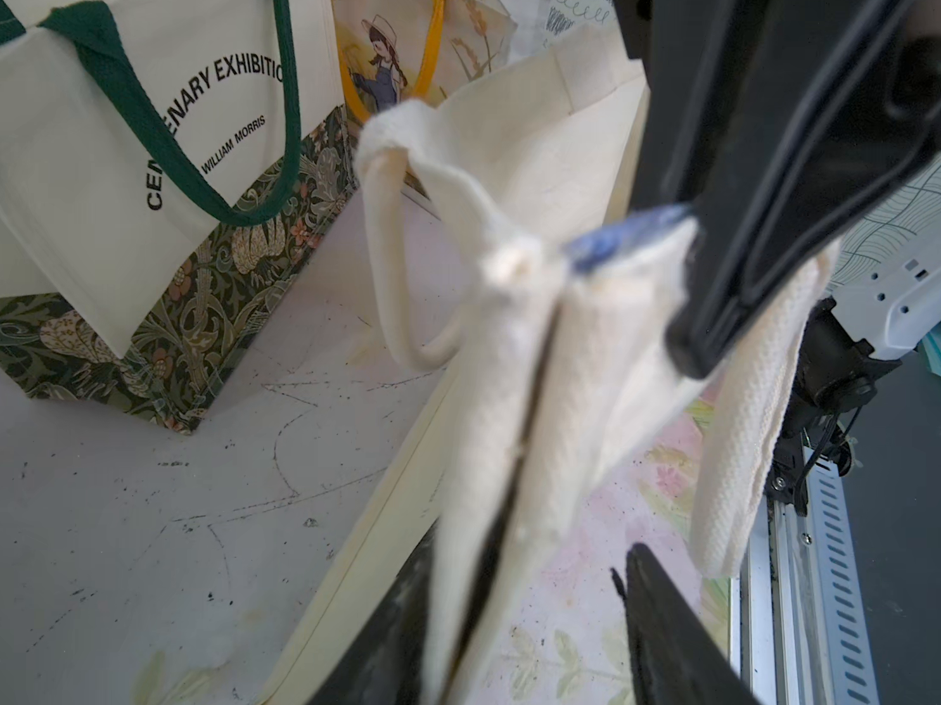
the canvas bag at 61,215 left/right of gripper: Left
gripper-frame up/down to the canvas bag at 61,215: Up by 4.0 centimetres
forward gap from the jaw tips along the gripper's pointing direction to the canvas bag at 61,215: 15.0 centimetres
